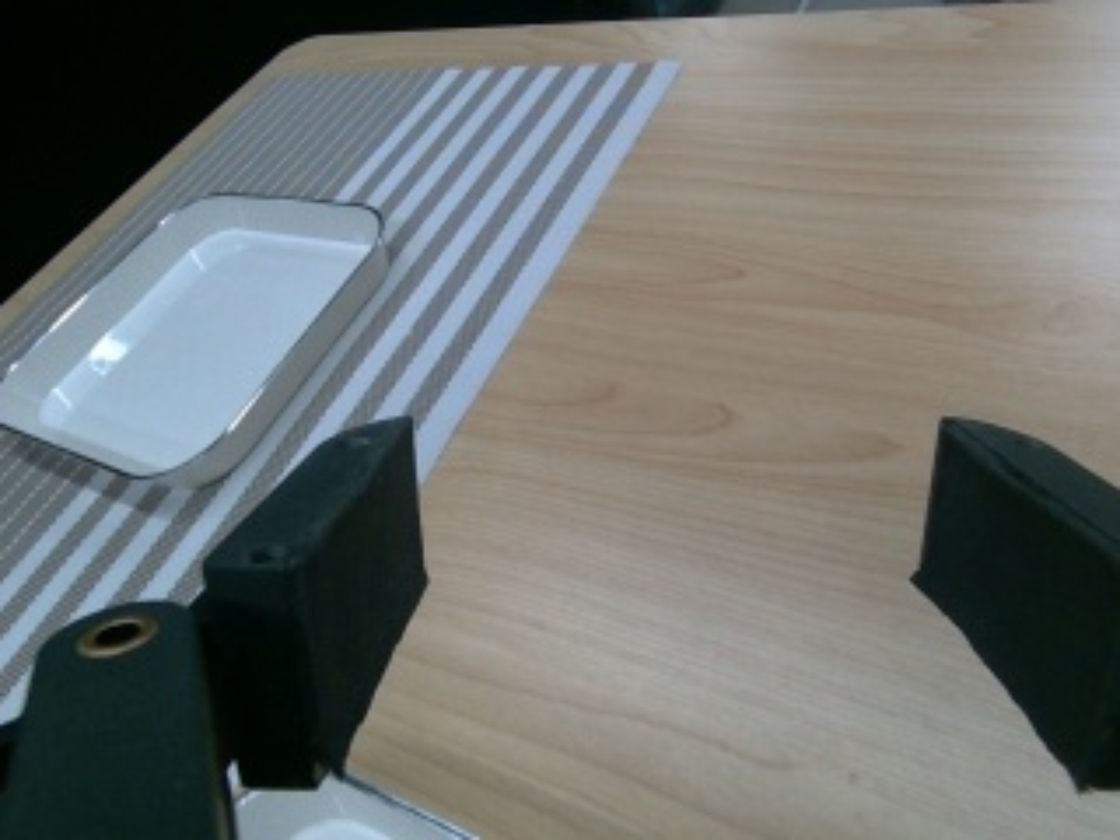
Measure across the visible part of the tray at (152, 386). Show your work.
Actual span ≈ 15.5 cm
Opposite edges: (80, 458), (335, 203)
Span in the image = sqrt((335 - 80)^2 + (458 - 203)^2) = 361 px
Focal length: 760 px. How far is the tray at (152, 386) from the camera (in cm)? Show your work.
Depth = focal length * actual span / span in the image = 760 * 15.5 / 361 = 32.6 cm
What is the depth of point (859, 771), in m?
0.17
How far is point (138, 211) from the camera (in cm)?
44.0
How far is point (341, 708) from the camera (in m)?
0.07
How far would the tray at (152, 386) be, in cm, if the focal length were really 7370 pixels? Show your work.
Depth = focal length * actual span / span in the image = 7370 * 15.5 / 361 = 316.4 cm
